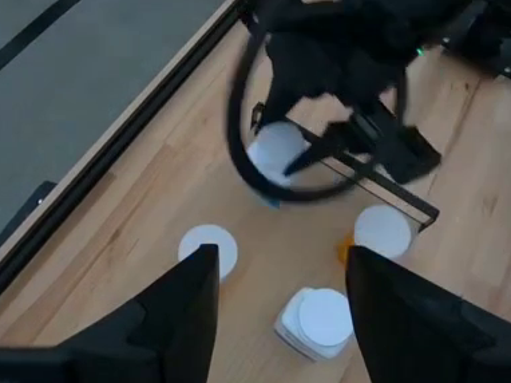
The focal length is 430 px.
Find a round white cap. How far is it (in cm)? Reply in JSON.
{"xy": [323, 310], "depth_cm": 29.9}
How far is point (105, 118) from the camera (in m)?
1.56
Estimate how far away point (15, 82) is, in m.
1.60
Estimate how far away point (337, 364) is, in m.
0.36
